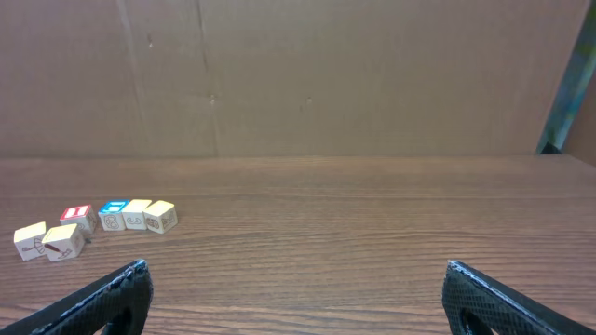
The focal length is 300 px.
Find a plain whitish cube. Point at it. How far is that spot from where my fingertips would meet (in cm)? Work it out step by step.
Where the fingertips would meet: pixel (294, 277), depth ≈ 9.5 cm
Plain whitish cube: pixel (30, 235), depth ≈ 36.2 cm
Forward = object depth − fingertip depth = 36.2 − 9.5 = 26.7 cm
Right of the fingertips ≈ -32.0 cm
Down from the fingertips ≈ 5.0 cm
Total distance = √(forward² + right² + down²) = √(26.7² + (-32.0)² + 5.0²) = 42.0 cm
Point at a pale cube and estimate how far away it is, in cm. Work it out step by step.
Location: (79, 215)
Edge pixels: (66, 209), (95, 225)
Size in the image = √((95 − 66)² + (225 − 209)²) = 33 px
Real size ≈ 4.4 cm
Distance = focal length × real size ÷ size in the image = 300 × 4.4 ÷ 33 = 40.0 cm
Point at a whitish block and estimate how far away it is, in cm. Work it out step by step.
Location: (160, 217)
Edge pixels: (145, 221), (175, 212)
Size in the image = √((175 − 145)² + (221 − 212)²) = 31 px
Real size ≈ 4.1 cm
Distance = focal length × real size ÷ size in the image = 300 × 4.1 ÷ 31 = 39.7 cm
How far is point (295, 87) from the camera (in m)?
0.575
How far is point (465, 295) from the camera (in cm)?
8.3
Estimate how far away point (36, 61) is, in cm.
57.2
